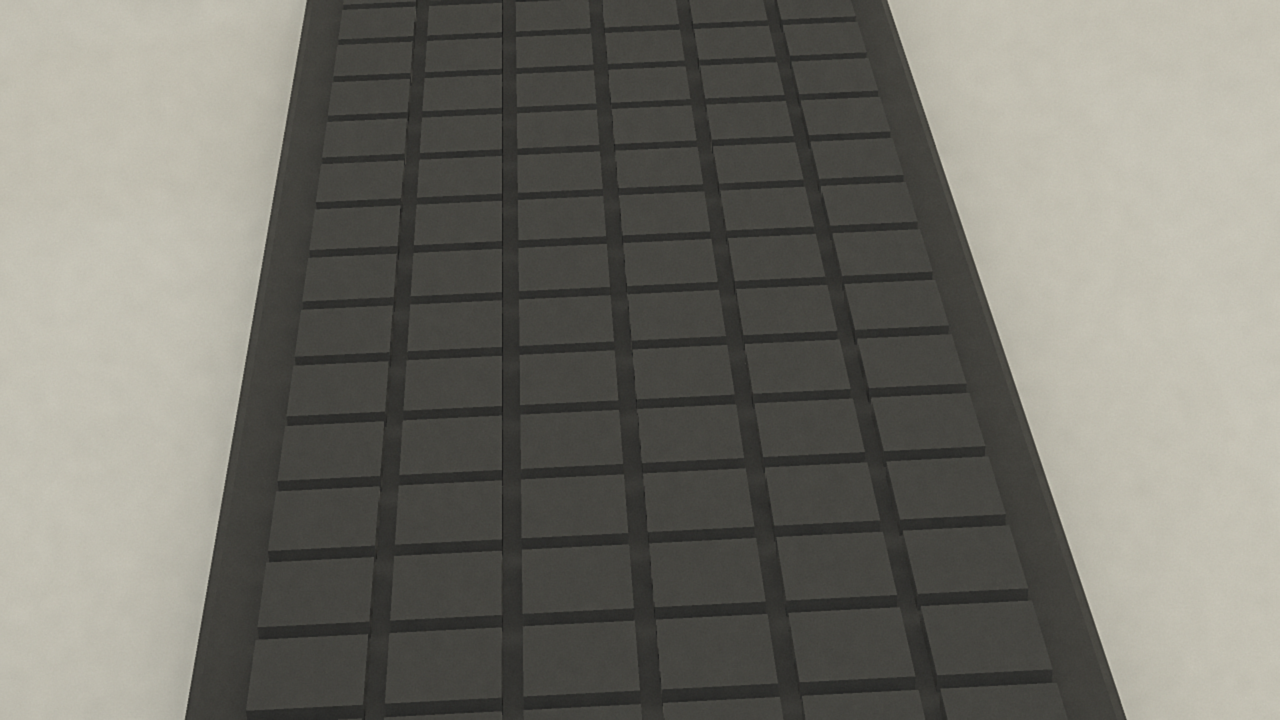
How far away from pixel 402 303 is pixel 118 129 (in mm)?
127

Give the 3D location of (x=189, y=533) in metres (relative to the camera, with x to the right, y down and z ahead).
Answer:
(-0.074, 0.028, 0.415)

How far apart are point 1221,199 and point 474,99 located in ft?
0.495

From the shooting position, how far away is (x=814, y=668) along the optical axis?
1.157 feet

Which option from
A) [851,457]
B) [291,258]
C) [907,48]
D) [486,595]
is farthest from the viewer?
[907,48]

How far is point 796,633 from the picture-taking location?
36.0 centimetres

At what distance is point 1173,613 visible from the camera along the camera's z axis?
0.389 meters

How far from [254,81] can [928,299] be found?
193mm

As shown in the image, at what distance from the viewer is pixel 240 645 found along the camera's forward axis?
14.40 inches

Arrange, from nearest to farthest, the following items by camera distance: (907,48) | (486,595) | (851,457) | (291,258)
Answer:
(486,595), (851,457), (291,258), (907,48)

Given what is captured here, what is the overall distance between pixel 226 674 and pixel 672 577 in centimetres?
6.6

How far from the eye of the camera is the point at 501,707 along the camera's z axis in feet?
1.148

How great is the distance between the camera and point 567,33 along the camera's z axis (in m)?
0.546

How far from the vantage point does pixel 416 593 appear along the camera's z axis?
37.0 centimetres

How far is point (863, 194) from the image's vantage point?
47.5cm

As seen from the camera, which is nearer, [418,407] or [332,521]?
[332,521]

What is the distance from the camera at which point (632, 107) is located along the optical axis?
513 millimetres

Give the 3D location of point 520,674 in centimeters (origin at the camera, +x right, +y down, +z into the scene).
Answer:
(-1.7, 4.4, 35.8)

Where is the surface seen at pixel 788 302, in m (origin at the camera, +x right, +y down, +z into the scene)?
(0.026, -0.010, 0.441)

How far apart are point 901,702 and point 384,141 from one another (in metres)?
0.198

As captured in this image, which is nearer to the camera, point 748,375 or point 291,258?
point 748,375

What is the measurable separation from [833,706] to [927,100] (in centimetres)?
23.1
